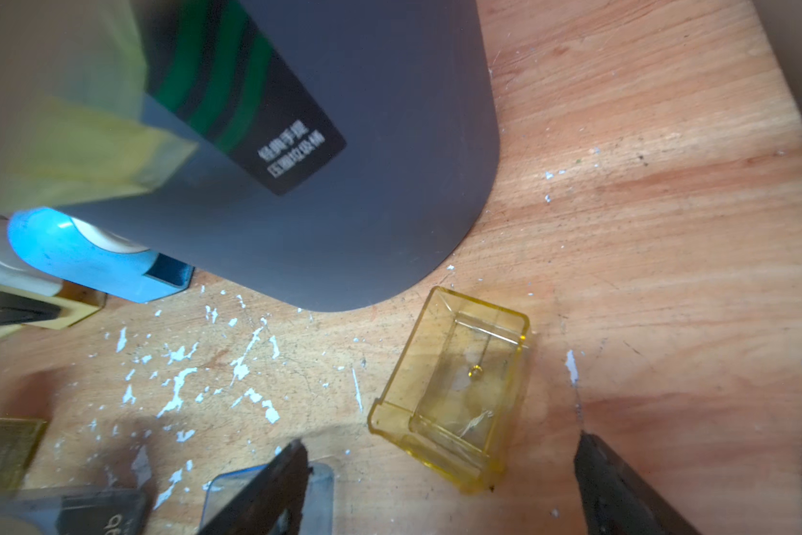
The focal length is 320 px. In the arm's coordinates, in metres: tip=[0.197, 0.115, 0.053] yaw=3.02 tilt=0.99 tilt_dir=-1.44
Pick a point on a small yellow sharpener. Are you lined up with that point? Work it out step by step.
Small yellow sharpener: pixel (444, 411)
Where the gripper would land, going straight down: (484, 453)
Offset right in the picture ≈ -0.018 m
Offset up in the picture ≈ 0.016 m
Picture right, in the arm's axes = (cos(yaw), sin(yaw)) = (cos(3.02), sin(3.02)) = (-0.993, 0.121)
Picture up, in the arm's axes = (-sin(yaw), cos(yaw)) = (-0.121, -0.993)
Move = offset right × picture right + offset up × picture up = -0.018 × (-0.993, 0.121) + 0.016 × (-0.121, -0.993) = (0.016, -0.018) m
Goal = tip + move = (0.197, 0.115) + (0.016, -0.018) = (0.213, 0.097) m
Length of the move = √(0.016² + (-0.018)²) = 0.024 m
Lined up (within 0.02 m)? 0.024 ≥ 0.02, so no
